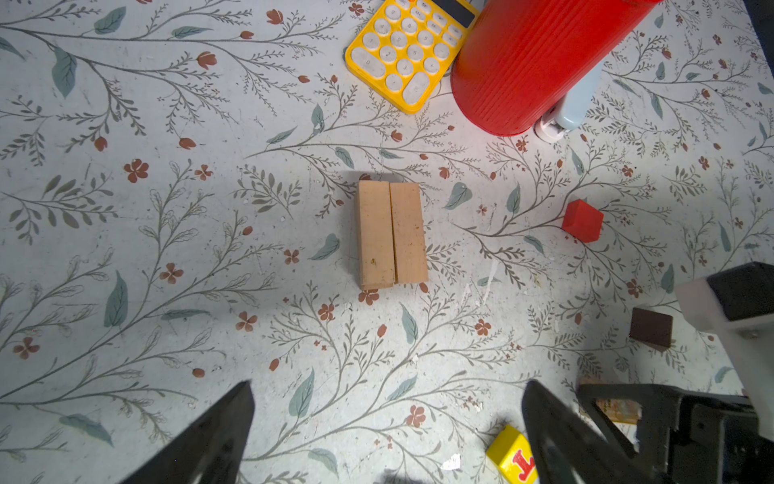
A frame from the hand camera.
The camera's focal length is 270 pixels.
If y counts upward from the bottom of the image, does max(y of the wooden block located at (x=375, y=215), y of the yellow cube located at (x=509, y=451)) equal the y of the wooden block located at (x=375, y=215)?
Answer:
yes
Cutting a strip off one side of this photo to lose the yellow cube located at (x=509, y=451) but keep the wooden block located at (x=375, y=215), which side should I cut, left or right?
Answer:
right
Going from the bottom of the image toward the top, which do you get to later: the wooden block located at (x=375, y=215) or the yellow cube located at (x=509, y=451)?
Answer:
the wooden block
Counting the yellow cube located at (x=509, y=451) and the wooden block located at (x=375, y=215), how many lie further left in the image than the wooden block located at (x=375, y=215): none or one?
Answer:
none
